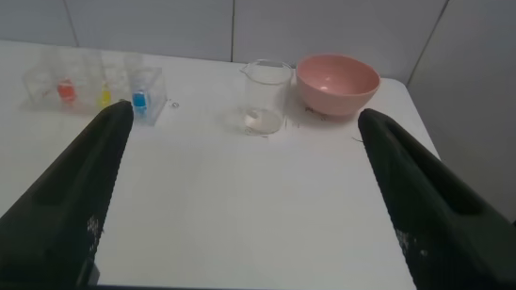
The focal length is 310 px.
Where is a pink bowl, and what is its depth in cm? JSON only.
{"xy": [338, 81], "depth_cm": 61.6}
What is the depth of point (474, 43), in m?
0.593
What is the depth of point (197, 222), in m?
0.402
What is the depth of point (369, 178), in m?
0.461
